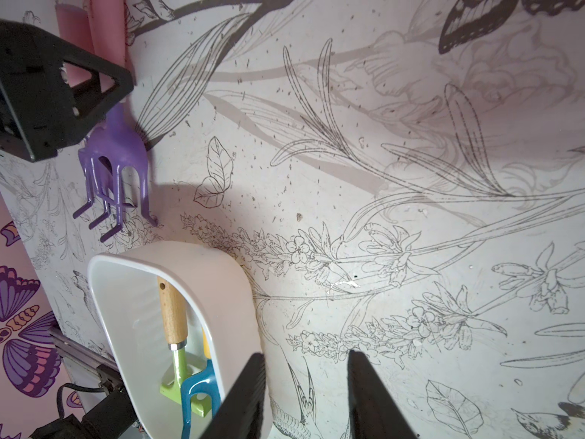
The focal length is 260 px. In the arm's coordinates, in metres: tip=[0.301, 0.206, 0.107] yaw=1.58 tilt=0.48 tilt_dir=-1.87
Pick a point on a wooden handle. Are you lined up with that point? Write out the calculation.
Wooden handle: pixel (173, 300)
Going straight down, the gripper lands at: (371, 256)
Offset right in the image ≈ -0.198 m
Offset up in the image ≈ -0.081 m
Image right, in the arm's axes = (cos(yaw), sin(yaw)) = (cos(1.58), sin(1.58)) = (-0.009, 1.000)
Image up, in the arm's axes = (-sin(yaw), cos(yaw)) = (-1.000, -0.009)
Move = offset right * image right + offset up * image up = -0.198 * (-0.009, 1.000) + (-0.081) * (-1.000, -0.009) = (0.083, -0.197) m
Target = tip + move = (0.301, 0.206) + (0.083, -0.197) = (0.384, 0.009) m
Distance to move = sqrt(0.083^2 + (-0.197)^2) = 0.214 m
Lined up (within 0.02 m)? 0.214 >= 0.02, so no
